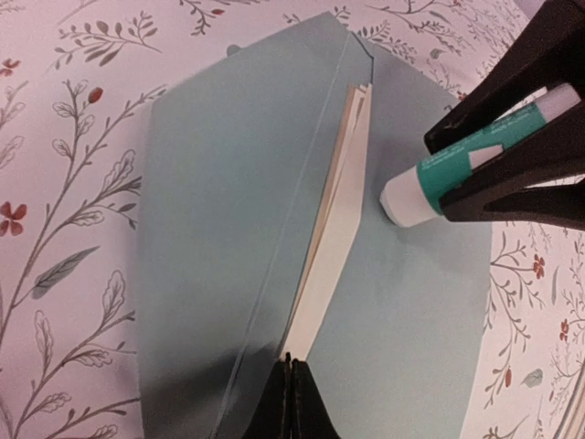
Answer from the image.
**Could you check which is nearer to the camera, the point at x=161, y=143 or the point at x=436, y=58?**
The point at x=161, y=143.

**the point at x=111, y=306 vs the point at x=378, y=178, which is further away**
The point at x=378, y=178.

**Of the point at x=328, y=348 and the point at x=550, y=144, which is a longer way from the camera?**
The point at x=328, y=348.

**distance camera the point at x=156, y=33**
4.7 inches.

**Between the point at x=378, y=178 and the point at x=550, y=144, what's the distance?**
3.0 inches.

